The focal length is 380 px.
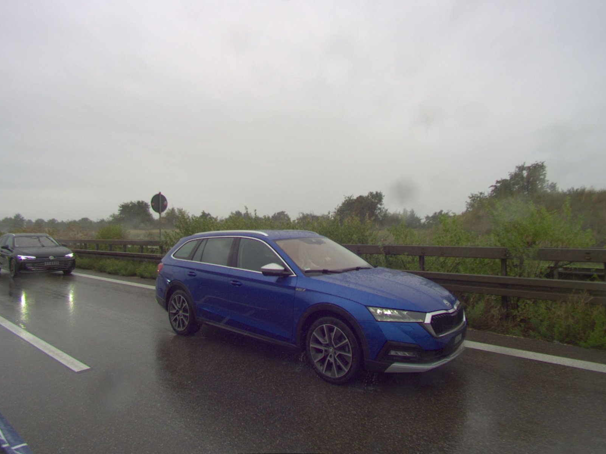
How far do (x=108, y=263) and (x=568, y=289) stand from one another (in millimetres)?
14125

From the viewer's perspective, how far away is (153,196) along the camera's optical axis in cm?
1457

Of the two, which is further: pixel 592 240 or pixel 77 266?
pixel 77 266

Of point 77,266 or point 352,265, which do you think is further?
point 77,266

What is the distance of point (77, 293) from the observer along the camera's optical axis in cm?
918

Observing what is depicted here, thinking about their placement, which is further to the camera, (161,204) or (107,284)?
(161,204)

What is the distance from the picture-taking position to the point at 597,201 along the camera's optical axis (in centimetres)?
2985

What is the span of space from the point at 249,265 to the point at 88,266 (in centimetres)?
1378

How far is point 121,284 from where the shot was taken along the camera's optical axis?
1094 centimetres

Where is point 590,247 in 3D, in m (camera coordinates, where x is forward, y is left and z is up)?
(5.62, -4.12, -0.28)

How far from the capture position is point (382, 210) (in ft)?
260

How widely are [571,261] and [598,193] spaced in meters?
32.0

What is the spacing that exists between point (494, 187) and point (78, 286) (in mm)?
70965

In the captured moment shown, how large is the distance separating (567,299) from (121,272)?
41.1ft

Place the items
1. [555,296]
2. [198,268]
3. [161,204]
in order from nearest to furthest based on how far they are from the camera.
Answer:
[198,268] → [555,296] → [161,204]

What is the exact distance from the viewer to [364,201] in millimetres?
78350

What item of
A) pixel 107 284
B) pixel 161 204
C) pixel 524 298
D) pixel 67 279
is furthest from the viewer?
pixel 161 204

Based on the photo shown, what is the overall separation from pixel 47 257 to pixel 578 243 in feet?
48.8

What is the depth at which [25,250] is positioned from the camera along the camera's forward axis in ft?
41.8

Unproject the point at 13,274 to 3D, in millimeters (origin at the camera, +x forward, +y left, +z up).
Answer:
(12441, 9821, -1564)

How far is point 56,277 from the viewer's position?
13.0 metres

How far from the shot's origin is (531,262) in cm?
607

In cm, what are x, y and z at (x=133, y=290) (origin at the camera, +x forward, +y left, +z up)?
(988, 452, -164)
